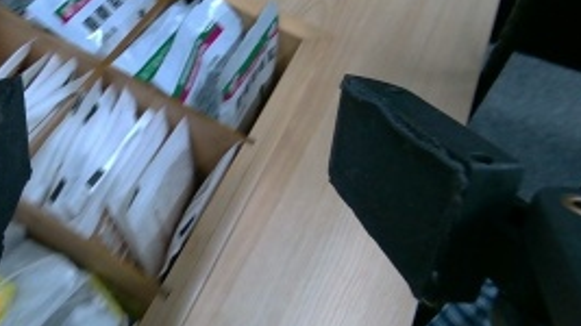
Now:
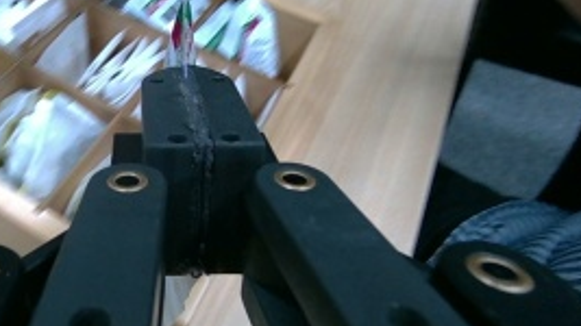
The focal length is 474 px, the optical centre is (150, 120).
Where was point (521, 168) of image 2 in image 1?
[516, 154]
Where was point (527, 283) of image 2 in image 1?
on the gripper
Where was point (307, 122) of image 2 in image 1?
[282, 158]
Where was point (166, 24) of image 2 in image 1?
[88, 36]
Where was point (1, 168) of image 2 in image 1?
out of view
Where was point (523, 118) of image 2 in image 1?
[523, 100]
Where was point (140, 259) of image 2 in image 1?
on the gripper
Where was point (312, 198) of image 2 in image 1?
on the gripper
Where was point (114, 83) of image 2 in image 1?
out of view
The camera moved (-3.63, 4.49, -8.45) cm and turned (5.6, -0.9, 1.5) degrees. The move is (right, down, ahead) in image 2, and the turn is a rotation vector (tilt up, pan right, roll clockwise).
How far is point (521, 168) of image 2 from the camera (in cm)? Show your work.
Match in image 1: (516, 154)
Lens distortion: small
Without the rotation = (516, 154) rotated by (-5.6, 0.9, -1.5) degrees = (534, 192)
Parallax in y = 192 - 168 = 24 px
Pixels from centre = 192 - 120 = 72 px
Depth = (focal length * move down - pixels from centre * move ahead) / parallax = (474 * 4.49 - 72 * (-8.45)) / 24 = (2128.26 - (-608.4)) / 24 = 2736.66 / 24 = 114.0 cm
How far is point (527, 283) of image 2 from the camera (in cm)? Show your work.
Match in image 1: it moves with the camera, so can't triangulate
Estimated depth ~ 5.8 cm
